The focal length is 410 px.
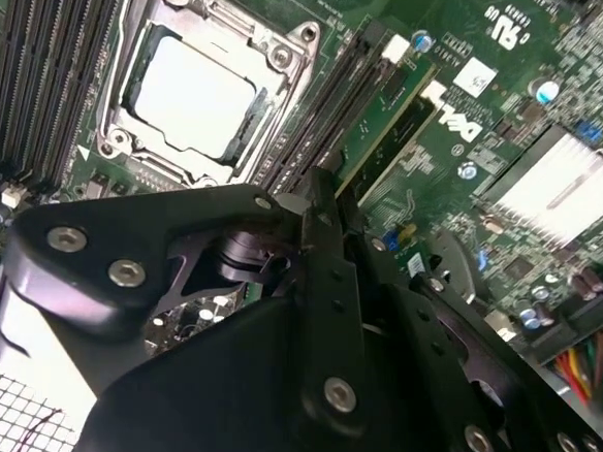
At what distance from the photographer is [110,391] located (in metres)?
0.06

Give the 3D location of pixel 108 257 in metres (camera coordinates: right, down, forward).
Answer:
(-0.035, 0.006, 0.074)

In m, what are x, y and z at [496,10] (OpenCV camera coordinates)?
(0.074, -0.082, 0.152)

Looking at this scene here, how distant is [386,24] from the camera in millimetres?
158

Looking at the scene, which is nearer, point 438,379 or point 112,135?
point 438,379

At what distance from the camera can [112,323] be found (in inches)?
2.70

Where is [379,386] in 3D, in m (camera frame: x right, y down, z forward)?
(0.015, 0.031, 0.080)

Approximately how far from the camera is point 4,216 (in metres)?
0.21

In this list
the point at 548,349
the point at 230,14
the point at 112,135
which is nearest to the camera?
the point at 230,14

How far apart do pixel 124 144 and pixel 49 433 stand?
0.484 ft

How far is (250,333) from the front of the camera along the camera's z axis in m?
0.08

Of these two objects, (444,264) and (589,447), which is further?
(444,264)

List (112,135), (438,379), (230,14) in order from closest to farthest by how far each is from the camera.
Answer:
(438,379) → (230,14) → (112,135)

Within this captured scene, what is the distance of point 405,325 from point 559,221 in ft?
0.44

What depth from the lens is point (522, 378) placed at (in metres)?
0.10

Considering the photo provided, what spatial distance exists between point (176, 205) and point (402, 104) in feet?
0.30

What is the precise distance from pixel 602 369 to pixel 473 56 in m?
0.16

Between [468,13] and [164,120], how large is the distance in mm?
131

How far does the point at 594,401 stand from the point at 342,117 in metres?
0.18

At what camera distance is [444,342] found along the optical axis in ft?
0.30

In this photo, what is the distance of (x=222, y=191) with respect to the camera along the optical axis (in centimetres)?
11.2

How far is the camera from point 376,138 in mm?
151

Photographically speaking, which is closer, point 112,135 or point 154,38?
point 154,38
